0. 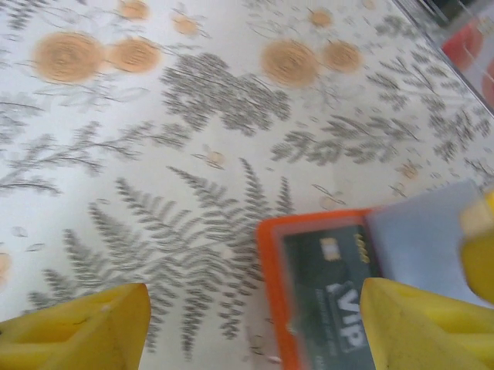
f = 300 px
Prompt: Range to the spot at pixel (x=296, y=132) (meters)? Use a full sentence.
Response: The camera is separated from the spot at pixel (x=296, y=132) by 0.197 metres.

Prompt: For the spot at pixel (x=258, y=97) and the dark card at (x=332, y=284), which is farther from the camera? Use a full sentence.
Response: Checking the spot at pixel (x=258, y=97) against the dark card at (x=332, y=284), the farther from the camera turns out to be the spot at pixel (x=258, y=97).

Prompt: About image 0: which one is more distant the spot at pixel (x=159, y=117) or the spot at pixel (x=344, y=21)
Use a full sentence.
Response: Comparing how far the spot at pixel (x=159, y=117) and the spot at pixel (x=344, y=21) are from the camera, the farther is the spot at pixel (x=344, y=21).

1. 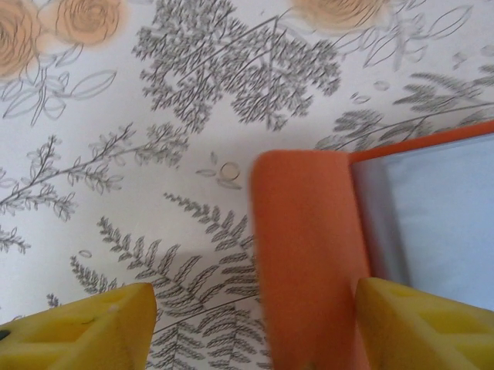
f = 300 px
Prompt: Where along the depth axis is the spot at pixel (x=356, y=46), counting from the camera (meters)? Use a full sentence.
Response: The scene depth at the spot at pixel (x=356, y=46) is 0.124 metres.

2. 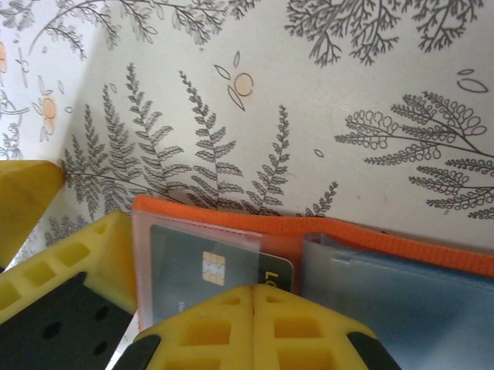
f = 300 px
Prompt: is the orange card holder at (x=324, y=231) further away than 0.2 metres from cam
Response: No

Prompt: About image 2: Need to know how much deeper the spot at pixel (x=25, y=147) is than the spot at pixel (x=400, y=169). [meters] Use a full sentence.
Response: Relative to the spot at pixel (x=400, y=169), the spot at pixel (x=25, y=147) is further back by 0.108 metres.

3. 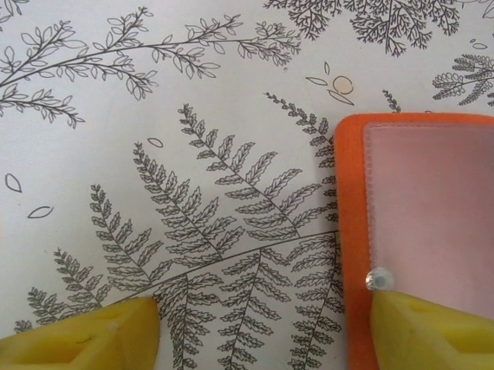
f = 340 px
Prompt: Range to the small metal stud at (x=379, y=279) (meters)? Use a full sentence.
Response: The estimated depth of the small metal stud at (x=379, y=279) from the camera is 0.098 metres.

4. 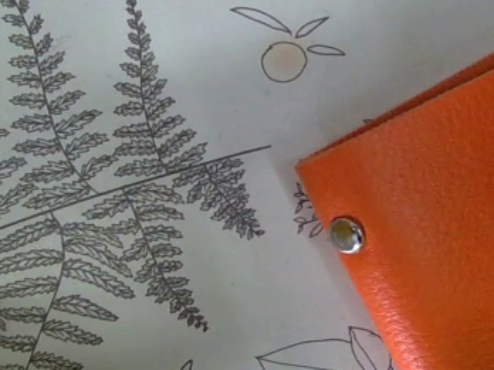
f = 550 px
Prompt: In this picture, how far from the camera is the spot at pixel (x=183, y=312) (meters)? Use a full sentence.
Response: Relative to the camera, the spot at pixel (x=183, y=312) sits at a depth of 0.102 metres.

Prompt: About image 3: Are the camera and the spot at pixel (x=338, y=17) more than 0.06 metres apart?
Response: Yes

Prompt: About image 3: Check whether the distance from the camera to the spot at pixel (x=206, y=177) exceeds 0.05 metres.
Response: Yes

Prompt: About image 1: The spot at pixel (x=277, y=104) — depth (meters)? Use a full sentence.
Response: Judging by eye, the spot at pixel (x=277, y=104) is 0.124 metres from the camera.

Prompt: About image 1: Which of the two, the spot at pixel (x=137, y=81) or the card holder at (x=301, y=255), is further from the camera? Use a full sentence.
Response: Comparing the spot at pixel (x=137, y=81) with the card holder at (x=301, y=255), the object at greater depth is the spot at pixel (x=137, y=81).

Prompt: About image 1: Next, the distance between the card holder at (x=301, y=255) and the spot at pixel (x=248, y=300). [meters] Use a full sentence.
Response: The estimated distance from the spot at pixel (x=248, y=300) to the card holder at (x=301, y=255) is 0.038 metres.

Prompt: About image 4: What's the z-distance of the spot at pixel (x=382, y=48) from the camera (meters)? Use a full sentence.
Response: The range from the camera to the spot at pixel (x=382, y=48) is 0.104 metres.

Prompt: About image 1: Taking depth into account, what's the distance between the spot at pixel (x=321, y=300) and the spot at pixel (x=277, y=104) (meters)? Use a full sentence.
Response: The vector from the spot at pixel (x=321, y=300) to the spot at pixel (x=277, y=104) has a length of 0.077 metres.

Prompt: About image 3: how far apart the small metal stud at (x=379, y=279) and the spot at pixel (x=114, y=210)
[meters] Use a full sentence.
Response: The spot at pixel (x=114, y=210) lies at a distance from the small metal stud at (x=379, y=279) of about 0.081 metres.

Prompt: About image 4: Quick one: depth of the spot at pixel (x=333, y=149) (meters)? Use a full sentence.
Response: Relative to the camera, the spot at pixel (x=333, y=149) sits at a depth of 0.093 metres.

